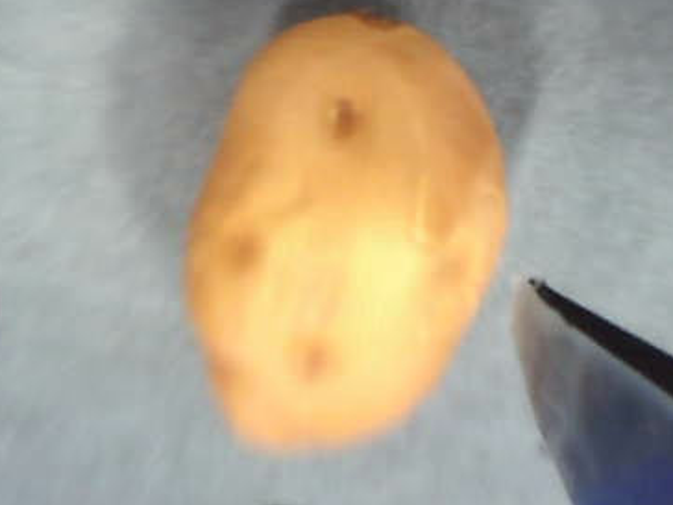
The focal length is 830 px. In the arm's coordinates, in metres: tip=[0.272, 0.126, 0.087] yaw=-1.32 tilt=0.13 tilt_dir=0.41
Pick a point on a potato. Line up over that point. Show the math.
Potato: at (348, 224)
Going straight down, the gripper lands at: (270, 234)
Gap right in the picture ≈ 0.015 m
Gap up in the picture ≈ 0.003 m
Picture right, in the arm's axes = (cos(yaw), sin(yaw)) = (cos(-1.32), sin(-1.32)) = (0.248, -0.969)
Picture up, in the arm's axes = (-sin(yaw), cos(yaw)) = (0.969, 0.248)
Move = gap right × picture right + gap up × picture up = 0.015 × (0.248, -0.969) + 0.003 × (0.969, 0.248) = (0.007, -0.014) m
Target = tip + move = (0.272, 0.126) + (0.007, -0.014) = (0.279, 0.112) m
Length of the move = √(0.007² + (-0.014)²) = 0.016 m
Already lined up (within 0.02 m)? 0.016 < 0.02, so yes
